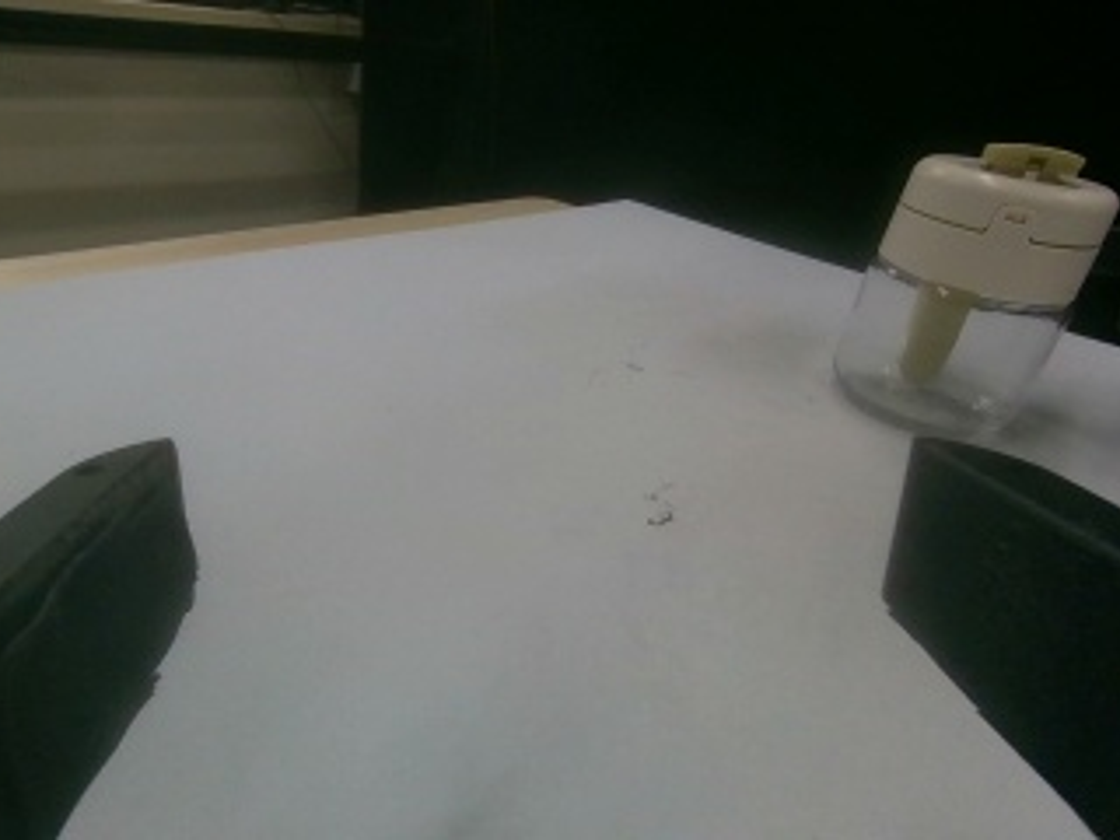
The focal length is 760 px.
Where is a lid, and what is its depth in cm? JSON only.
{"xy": [999, 222], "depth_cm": 30.8}
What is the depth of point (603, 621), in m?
0.219
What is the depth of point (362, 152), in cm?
180.7
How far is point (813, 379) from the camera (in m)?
0.395
